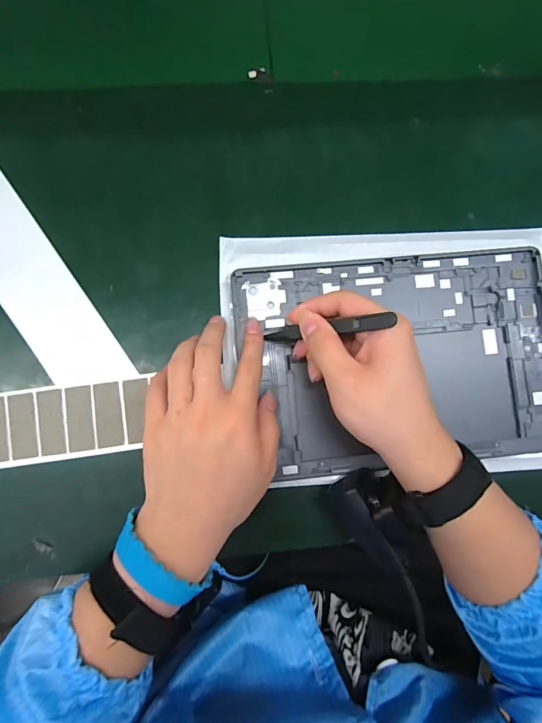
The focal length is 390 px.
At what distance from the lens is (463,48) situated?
0.533 metres

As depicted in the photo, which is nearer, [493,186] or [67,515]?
[67,515]

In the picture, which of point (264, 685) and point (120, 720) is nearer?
point (120, 720)

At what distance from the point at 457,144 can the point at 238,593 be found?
0.463m

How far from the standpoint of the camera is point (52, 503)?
0.293 meters

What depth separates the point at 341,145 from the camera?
0.347 meters

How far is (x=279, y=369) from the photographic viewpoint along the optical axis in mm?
313

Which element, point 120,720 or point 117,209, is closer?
point 120,720

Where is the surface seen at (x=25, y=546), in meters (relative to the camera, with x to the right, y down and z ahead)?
(-0.182, 0.138, 0.291)

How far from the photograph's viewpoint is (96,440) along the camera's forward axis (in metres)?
0.302

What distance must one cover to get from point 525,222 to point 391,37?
39.4cm

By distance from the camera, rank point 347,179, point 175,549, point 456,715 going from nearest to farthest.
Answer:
point 175,549, point 456,715, point 347,179

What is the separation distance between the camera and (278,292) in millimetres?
320

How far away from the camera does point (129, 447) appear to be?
12.03 inches

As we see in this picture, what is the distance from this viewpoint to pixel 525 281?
1.080 feet

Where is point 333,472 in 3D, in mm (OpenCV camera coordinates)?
(48, 86, 301)

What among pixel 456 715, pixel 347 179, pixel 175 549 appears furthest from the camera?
pixel 347 179

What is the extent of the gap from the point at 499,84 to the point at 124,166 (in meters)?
0.335

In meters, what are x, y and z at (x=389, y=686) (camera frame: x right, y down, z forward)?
(0.084, 0.231, 0.273)

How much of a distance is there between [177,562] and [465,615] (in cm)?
21.4

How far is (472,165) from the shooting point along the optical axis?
0.352m

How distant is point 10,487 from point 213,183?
287 mm

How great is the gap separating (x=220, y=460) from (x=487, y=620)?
0.215 m
